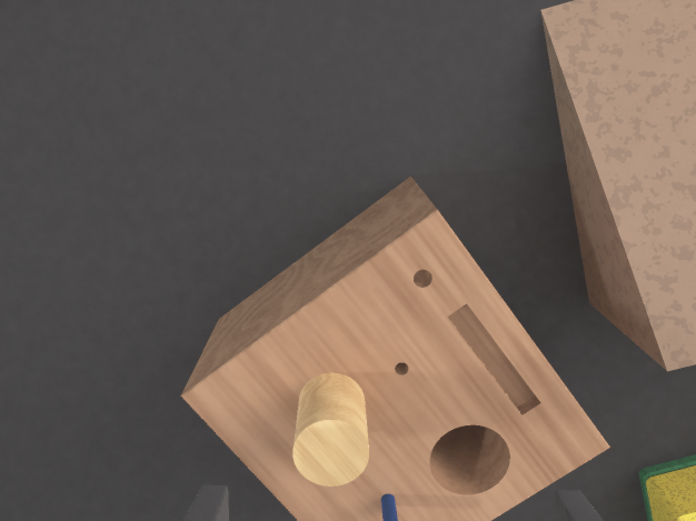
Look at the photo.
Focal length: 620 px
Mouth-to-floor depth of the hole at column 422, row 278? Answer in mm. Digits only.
5
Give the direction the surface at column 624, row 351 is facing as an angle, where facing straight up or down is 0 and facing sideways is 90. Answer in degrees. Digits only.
0
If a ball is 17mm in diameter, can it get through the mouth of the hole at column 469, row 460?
Yes
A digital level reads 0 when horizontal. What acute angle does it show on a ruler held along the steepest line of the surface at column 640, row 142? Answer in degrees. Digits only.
28
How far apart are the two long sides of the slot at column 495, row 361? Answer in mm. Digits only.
7
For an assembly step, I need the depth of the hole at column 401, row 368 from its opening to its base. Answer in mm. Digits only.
7
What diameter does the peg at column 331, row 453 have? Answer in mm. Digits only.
22
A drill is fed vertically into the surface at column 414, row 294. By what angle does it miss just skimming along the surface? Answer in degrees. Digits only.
90
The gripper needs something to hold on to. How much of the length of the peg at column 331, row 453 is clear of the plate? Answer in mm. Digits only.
29
